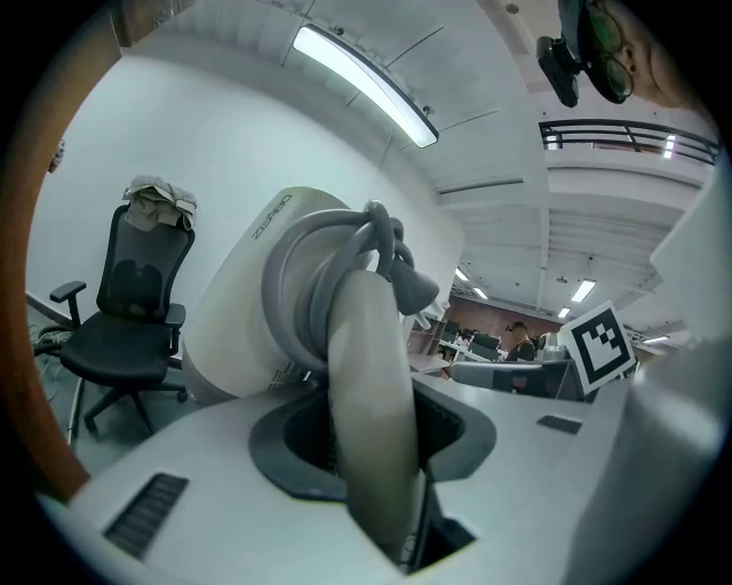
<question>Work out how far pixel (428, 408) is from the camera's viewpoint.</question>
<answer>That's 7 centimeters.</answer>
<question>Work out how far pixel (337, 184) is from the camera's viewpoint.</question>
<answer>That's 124 centimeters.</answer>
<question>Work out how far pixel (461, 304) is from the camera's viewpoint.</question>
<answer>That's 531 centimeters.</answer>
